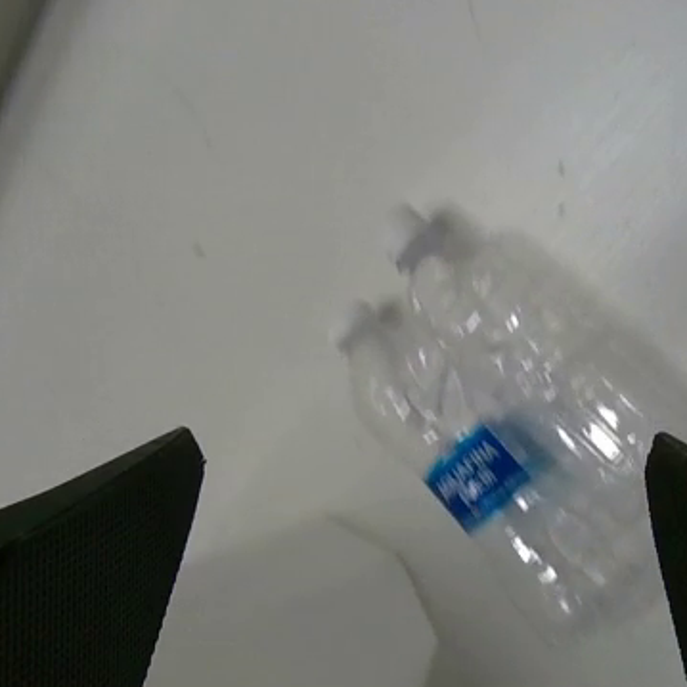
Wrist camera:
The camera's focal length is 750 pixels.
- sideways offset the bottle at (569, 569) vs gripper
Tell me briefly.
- My estimate is 75 millimeters to the right.
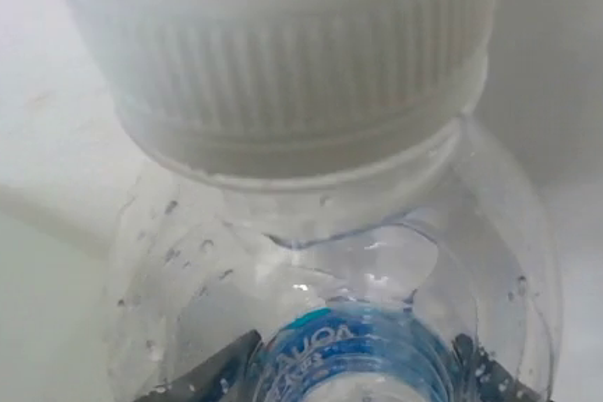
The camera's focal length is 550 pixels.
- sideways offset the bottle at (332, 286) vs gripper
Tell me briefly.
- My estimate is 11 millimeters to the left.
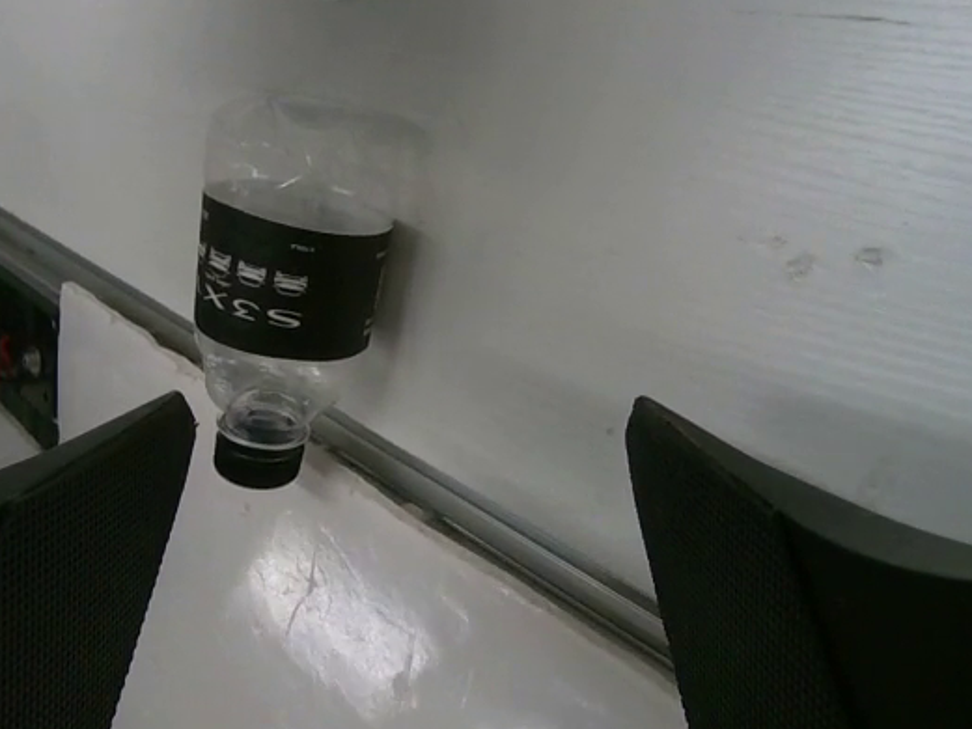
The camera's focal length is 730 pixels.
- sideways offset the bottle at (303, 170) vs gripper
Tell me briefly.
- My estimate is 34 millimeters to the left.
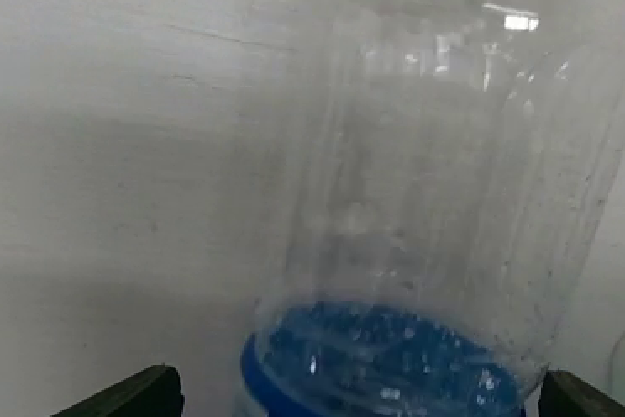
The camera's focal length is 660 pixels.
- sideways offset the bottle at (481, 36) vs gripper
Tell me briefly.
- My estimate is 28 millimeters to the right.
